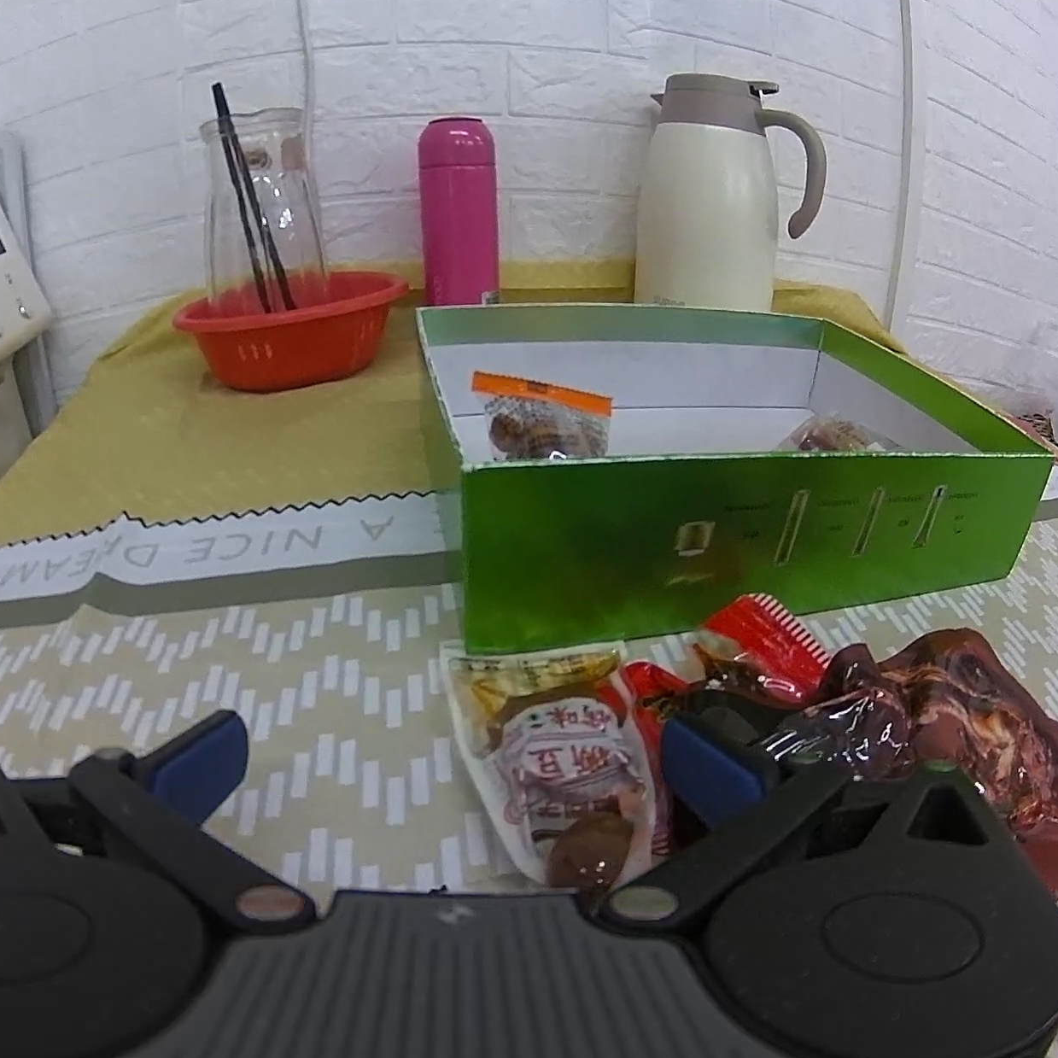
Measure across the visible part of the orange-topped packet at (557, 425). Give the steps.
True size ≈ 4.9 cm
Endpoints: (487, 414), (608, 433)
Size in pixels = √((608 - 487)² + (433 - 414)²) = 122 px
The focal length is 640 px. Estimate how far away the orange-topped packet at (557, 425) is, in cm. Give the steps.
Distance = focal length · true size / size in pixels = 640 · 4.9 / 122 = 25.7 cm
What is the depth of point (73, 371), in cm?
54.7
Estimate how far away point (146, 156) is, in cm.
44.5
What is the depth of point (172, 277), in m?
0.517
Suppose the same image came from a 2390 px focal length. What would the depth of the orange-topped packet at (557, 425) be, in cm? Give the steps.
Distance = focal length · true size / size in pixels = 2390 · 4.9 / 122 = 96.0 cm
